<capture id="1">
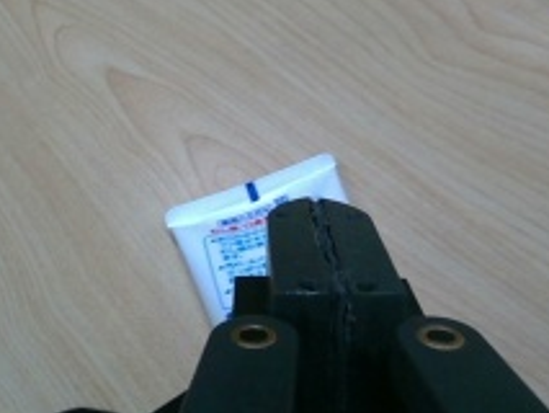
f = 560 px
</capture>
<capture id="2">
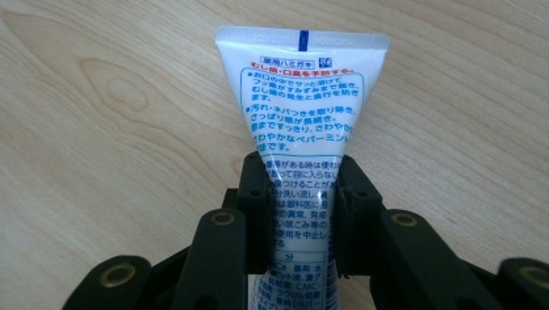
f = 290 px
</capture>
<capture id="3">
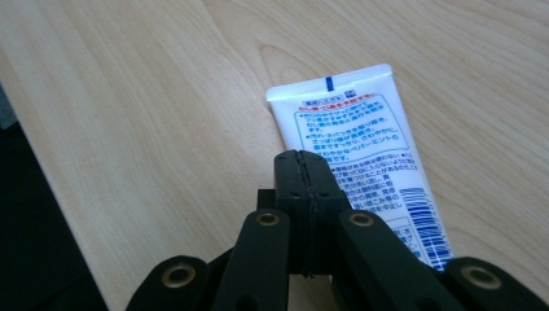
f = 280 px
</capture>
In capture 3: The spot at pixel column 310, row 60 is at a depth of 0.15 m.
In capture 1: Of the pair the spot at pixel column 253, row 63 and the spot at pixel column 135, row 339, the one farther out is the spot at pixel column 253, row 63.
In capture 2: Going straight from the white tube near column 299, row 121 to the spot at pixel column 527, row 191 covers 0.11 m.
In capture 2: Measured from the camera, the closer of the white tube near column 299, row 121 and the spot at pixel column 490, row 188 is the white tube near column 299, row 121.
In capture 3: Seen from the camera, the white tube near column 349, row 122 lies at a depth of 0.13 m.
